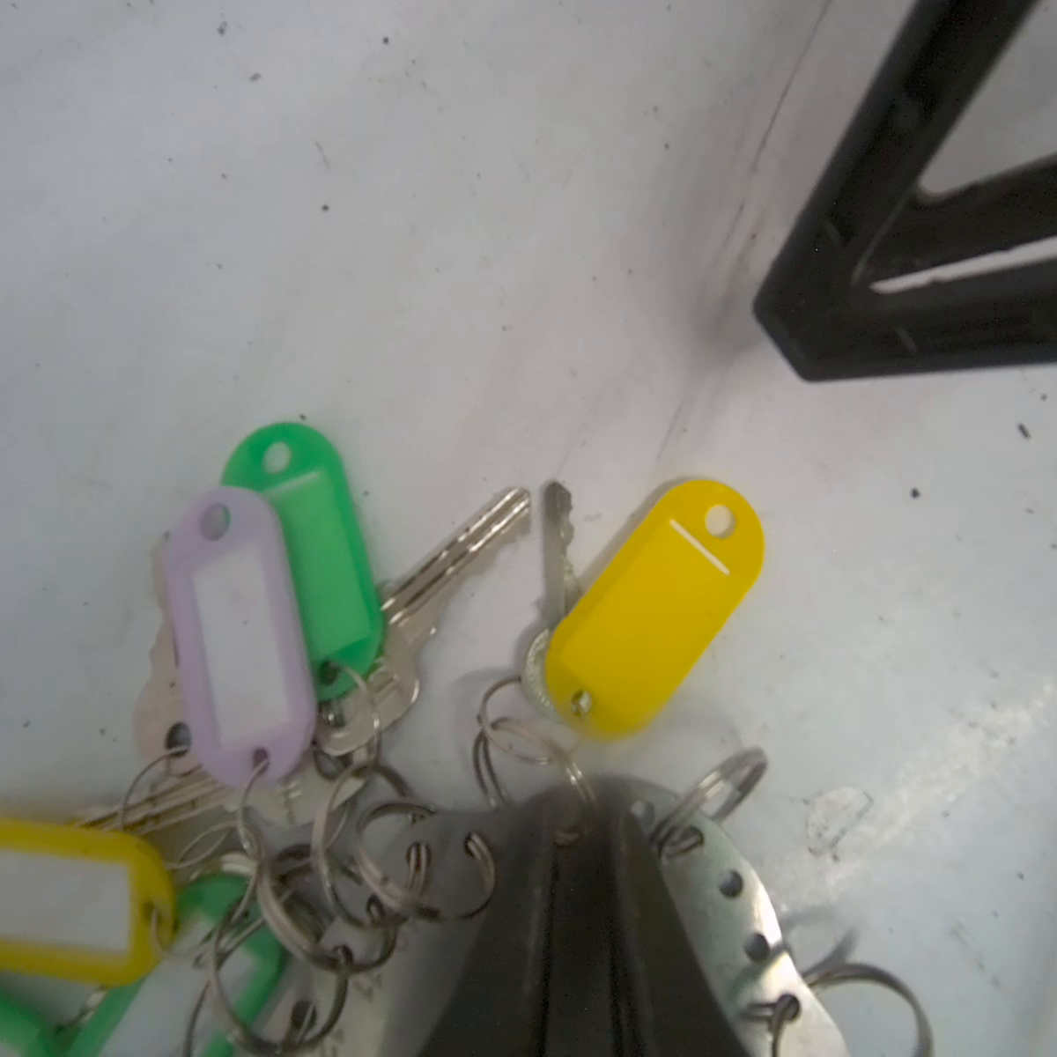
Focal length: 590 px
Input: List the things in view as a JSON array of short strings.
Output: ["key tags", "keys", "metal split rings", "metal plate with holes", "black frame-like piece", "dark gripper", "pale surface"]
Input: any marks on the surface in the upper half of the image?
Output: Yes, it has scattered small dark specks and a thin dark line running down toward the middle.
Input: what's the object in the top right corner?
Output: It's a black angular frame-like piece with open gaps in it, but I can't tell what it belongs to.
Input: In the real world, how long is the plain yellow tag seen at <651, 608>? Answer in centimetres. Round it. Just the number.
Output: 5
